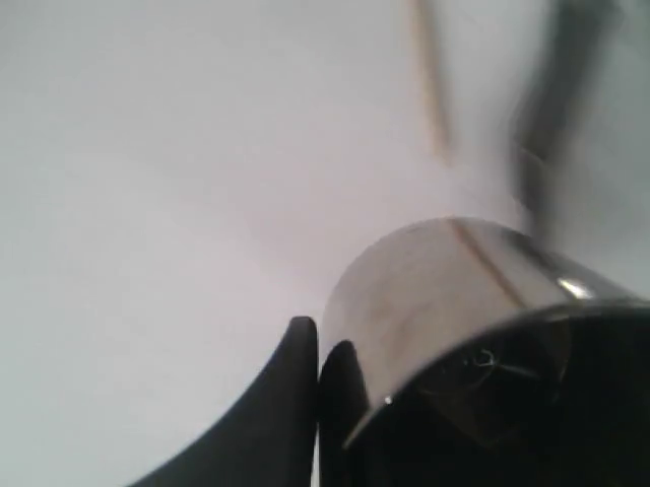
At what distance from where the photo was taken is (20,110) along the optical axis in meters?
0.217

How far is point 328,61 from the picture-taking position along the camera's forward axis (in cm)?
21.1

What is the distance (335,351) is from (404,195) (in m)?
0.117

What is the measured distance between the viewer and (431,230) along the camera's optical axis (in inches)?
7.89

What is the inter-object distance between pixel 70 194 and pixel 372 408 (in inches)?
7.20

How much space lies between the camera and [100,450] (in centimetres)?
20.7

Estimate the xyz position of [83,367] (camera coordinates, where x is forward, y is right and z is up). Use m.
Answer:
(0.210, -0.100, -0.061)

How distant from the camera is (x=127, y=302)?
0.211m

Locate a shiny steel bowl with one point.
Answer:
(447, 294)

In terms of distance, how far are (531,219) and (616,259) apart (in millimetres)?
35

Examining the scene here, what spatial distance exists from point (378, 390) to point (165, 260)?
0.148 metres

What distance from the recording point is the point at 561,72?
8.07 inches

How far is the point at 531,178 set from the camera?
201 mm

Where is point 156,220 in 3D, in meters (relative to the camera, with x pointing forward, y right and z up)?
(0.212, -0.070, 0.000)

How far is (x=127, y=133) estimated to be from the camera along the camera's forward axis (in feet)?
0.705
